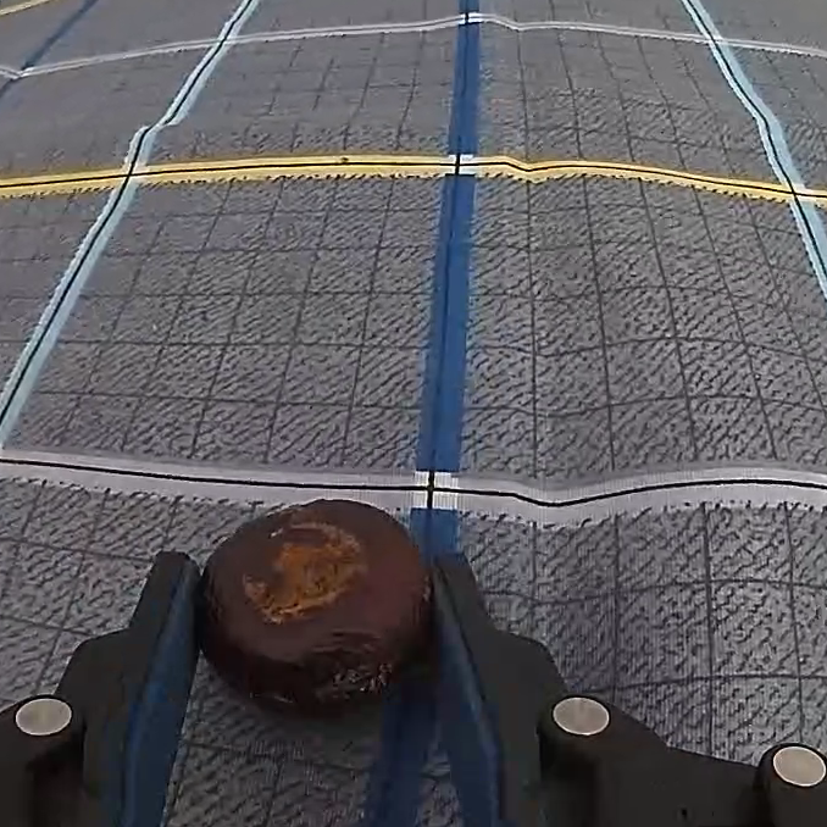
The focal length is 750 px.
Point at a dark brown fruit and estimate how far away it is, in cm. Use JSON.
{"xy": [314, 599], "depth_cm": 10.8}
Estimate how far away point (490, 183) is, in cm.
20.3
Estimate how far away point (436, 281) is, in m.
0.181
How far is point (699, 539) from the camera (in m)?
0.124
